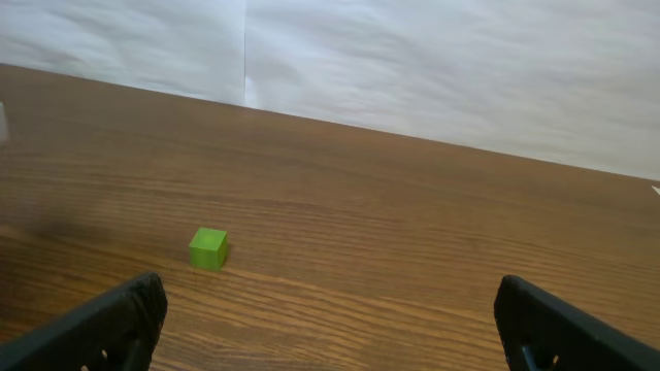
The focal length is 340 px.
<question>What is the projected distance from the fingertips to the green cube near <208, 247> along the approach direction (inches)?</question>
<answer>6.6</answer>
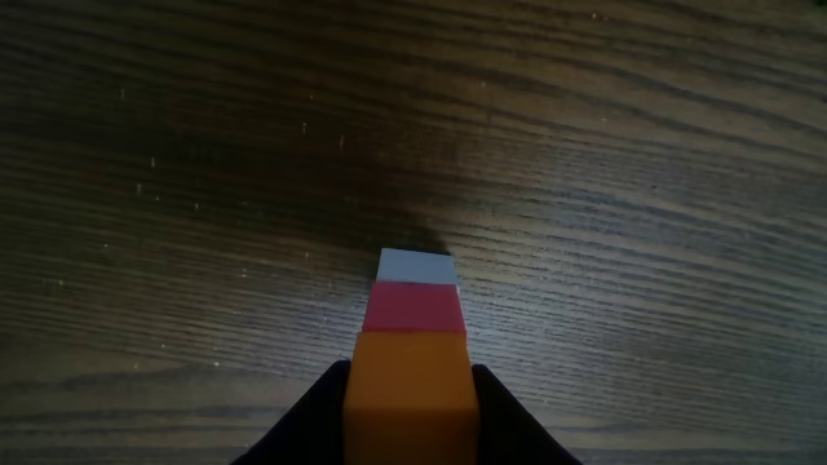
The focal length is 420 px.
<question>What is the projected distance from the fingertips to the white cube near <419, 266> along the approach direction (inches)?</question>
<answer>1.9</answer>
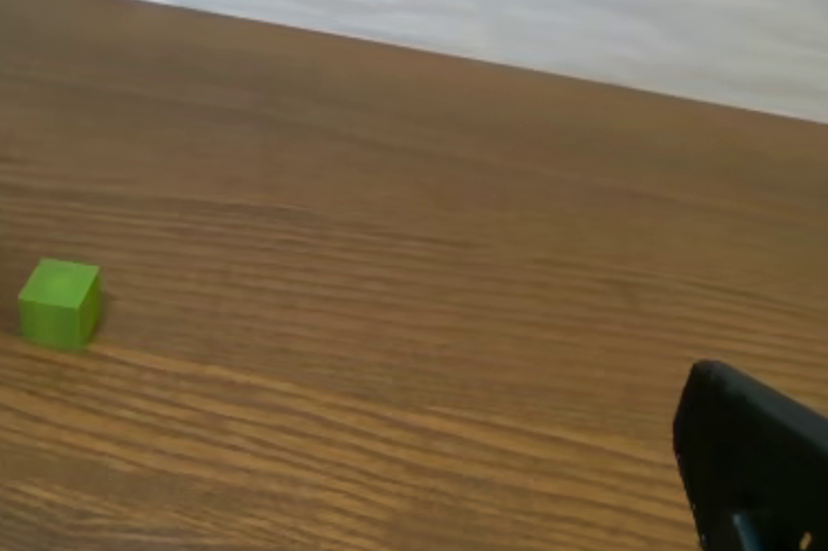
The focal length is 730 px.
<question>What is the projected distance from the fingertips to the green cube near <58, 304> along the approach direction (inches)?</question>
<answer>6.5</answer>
